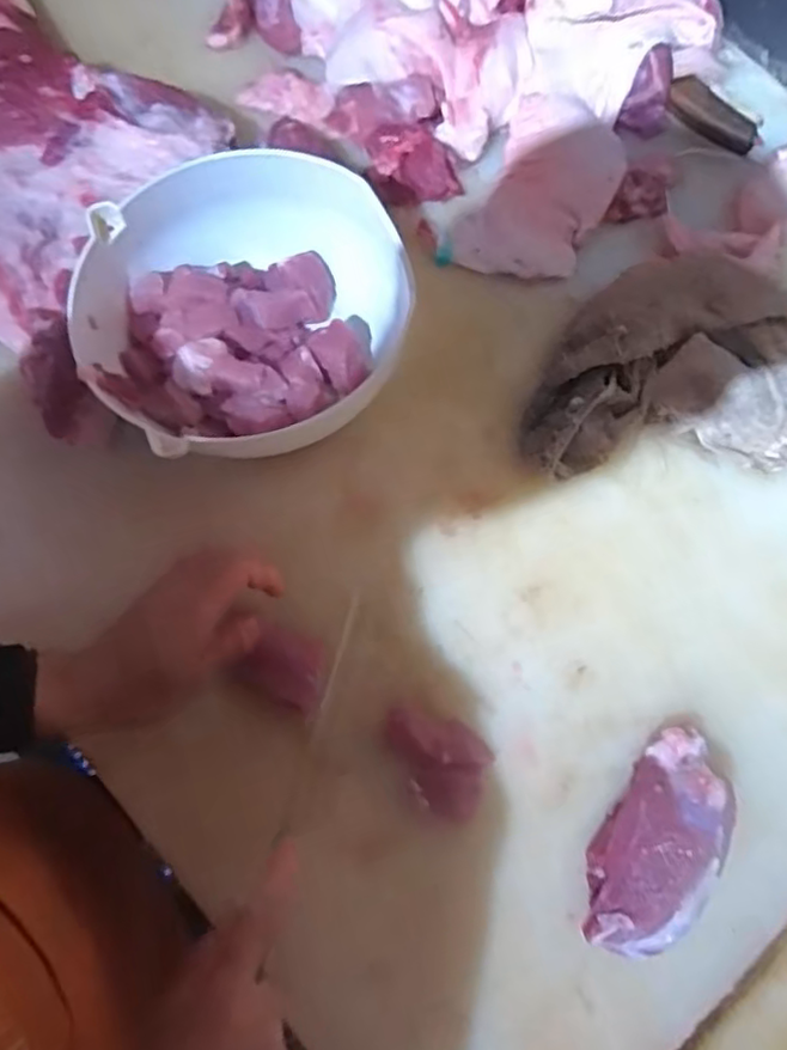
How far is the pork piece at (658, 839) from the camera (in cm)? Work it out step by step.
Endpoints: (704, 736), (588, 943)
Actual span ~ 15.7 cm
Apparent span = sqrt((704 - 588)**2 + (943 - 736)**2) = 237 px
Focal length ~ 720 px
Distance from the camera = focal length * actual span / apparent span = 720 * 15.7 / 237 = 47.7 cm
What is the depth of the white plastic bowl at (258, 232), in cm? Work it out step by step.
Endpoints: (67, 302), (415, 302)
Actual span ~ 25.7 cm
Apparent span = 415 - 67 = 348 px
Distance from the camera = focal length * actual span / apparent span = 720 * 25.7 / 348 = 53.2 cm
